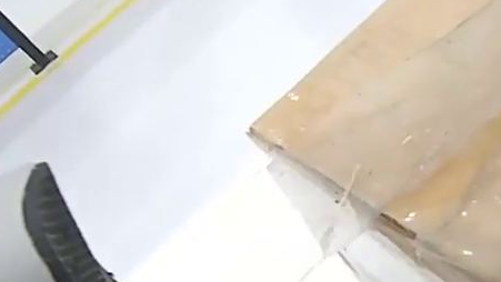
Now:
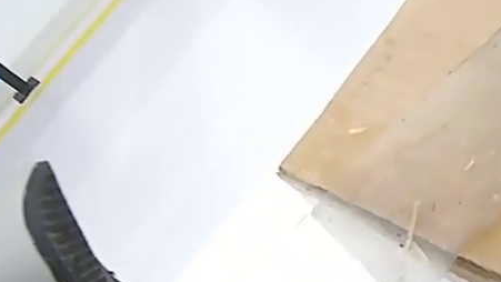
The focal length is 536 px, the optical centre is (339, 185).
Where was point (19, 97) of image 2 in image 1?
[36, 68]
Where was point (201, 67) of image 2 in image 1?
[217, 62]
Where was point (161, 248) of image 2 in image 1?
[153, 232]
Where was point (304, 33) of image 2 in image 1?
[322, 42]
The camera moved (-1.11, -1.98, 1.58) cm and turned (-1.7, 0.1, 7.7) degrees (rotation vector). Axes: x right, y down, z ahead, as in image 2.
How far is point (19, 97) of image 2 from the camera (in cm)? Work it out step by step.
In image 1: (36, 68)
Lens distortion: too large to triangulate
Depth by eye ~ 253.3 cm
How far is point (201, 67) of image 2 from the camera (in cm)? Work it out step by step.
In image 1: (217, 62)
Lens distortion: small
Corrected for the turn = (217, 62) rotated by (1.7, -0.1, -7.7) degrees = (199, 63)
Parallax in y = 63 - 67 = -4 px, too small to triangulate
Depth by eye ~ 188.7 cm
